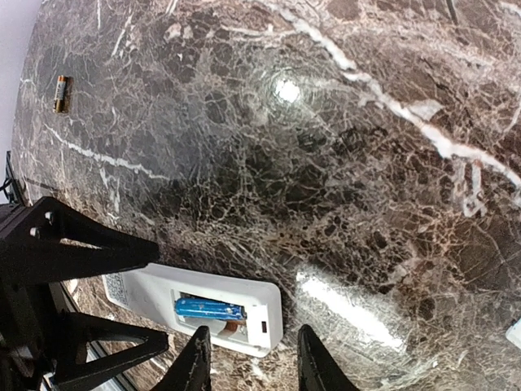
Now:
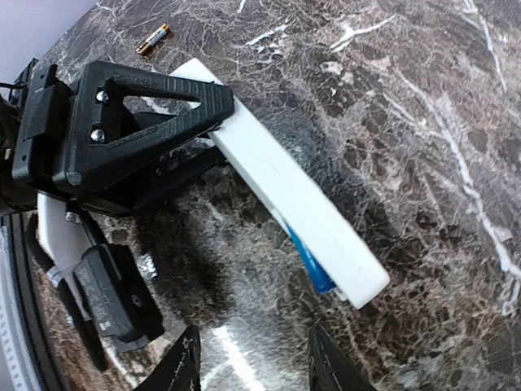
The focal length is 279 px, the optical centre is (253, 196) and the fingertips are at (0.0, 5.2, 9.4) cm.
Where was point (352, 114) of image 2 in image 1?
[201, 68]
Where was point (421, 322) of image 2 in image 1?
[352, 257]
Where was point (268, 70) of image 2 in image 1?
[131, 71]
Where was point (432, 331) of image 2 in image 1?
[371, 263]
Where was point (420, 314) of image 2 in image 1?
[348, 250]
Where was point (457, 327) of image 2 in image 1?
[404, 251]
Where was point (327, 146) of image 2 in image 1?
[192, 114]
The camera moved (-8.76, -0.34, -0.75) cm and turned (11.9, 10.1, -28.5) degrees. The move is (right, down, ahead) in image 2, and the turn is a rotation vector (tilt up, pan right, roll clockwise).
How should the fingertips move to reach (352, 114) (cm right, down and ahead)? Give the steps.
In image 1: (201, 68)
Lens distortion: large, but it mostly cancels out here
Corrected for the turn = (201, 68) rotated by (-11.9, -10.1, 28.5) degrees = (208, 108)
Disparity in x = 208 − 352 = -144 px
Pixels from centre = 208 − 253 = -45 px
Depth = (focal length × move right − pixels from centre × move ahead) / disparity = (279 × (-8.76) − (-45) × (-0.75)) / (-144) = (-2444.04 − 33.75) / (-144) = -2477.79 / (-144) = 17.2 cm
Right of the camera ≈ 6.6 cm
Down from the camera ≈ -5.4 cm
From the fingertips = (right, down, depth) − fingertips = (6.6, -5.4, 17.2) − (0.0, 5.2, 9.4) = (6.6, -10.6, 7.8) cm
Is that point where the fingertips would close? no
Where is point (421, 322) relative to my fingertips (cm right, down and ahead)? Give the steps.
In image 1: (352, 257)
Lens distortion: too large to triangulate
Estimated depth ≈ 11.8 cm
Right of the camera ≈ 8.8 cm
Down from the camera ≈ 6.6 cm
From the fingertips = (right, down, depth) − fingertips = (8.8, 6.6, 11.8) − (0.0, 5.2, 9.4) = (8.8, 1.4, 2.4) cm
Is that point where the fingertips would close? no
